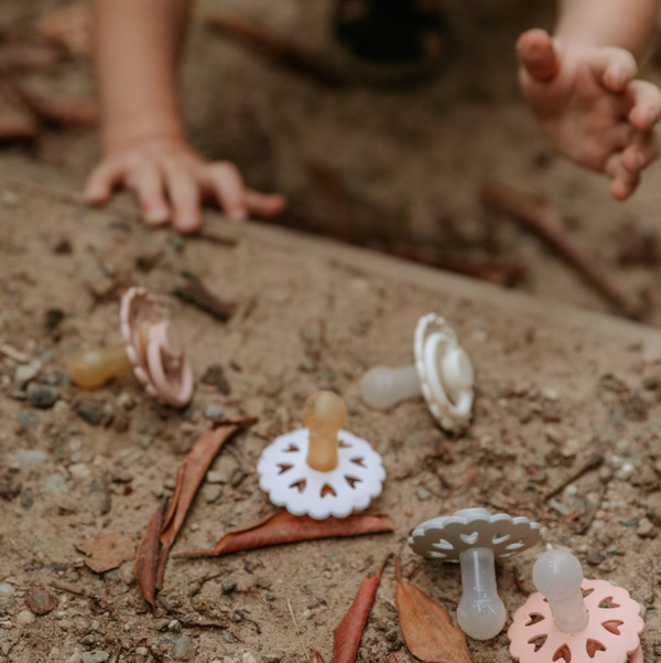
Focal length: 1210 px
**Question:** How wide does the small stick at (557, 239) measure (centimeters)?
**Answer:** 1.1 centimeters

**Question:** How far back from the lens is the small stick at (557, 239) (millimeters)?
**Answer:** 554 millimeters

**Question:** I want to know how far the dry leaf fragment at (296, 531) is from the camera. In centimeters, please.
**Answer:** 38.2 centimeters

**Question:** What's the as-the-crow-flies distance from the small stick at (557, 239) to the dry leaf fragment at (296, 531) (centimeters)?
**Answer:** 23.2 centimeters

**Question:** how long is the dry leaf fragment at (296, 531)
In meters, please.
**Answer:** 0.069 meters

